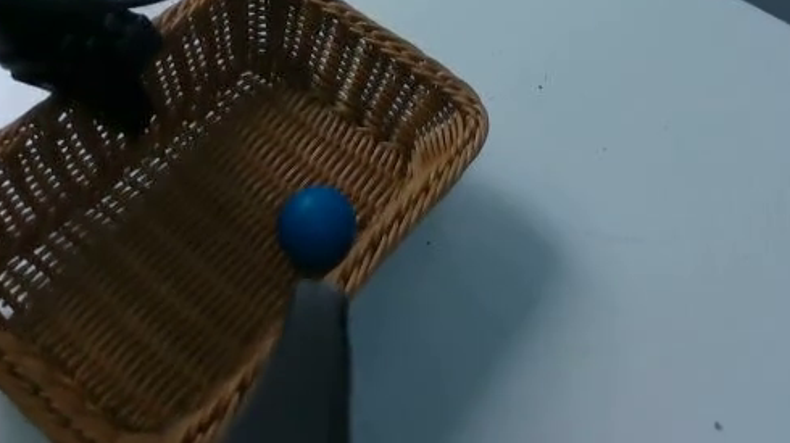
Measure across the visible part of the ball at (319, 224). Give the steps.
Real span ≈ 4.8 cm
Endpoints: (287, 257), (347, 197)
Apparent span = √((347 − 287)² + (257 − 197)²) = 85 px
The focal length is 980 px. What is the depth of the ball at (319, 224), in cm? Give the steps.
Distance from the camera = focal length × real span / apparent span = 980 × 4.8 / 85 = 55.3 cm
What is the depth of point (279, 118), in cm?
62.3
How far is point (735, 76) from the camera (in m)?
0.664
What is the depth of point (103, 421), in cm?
47.7
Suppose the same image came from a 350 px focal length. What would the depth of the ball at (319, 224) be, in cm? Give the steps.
Distance from the camera = focal length × real span / apparent span = 350 × 4.8 / 85 = 19.8 cm
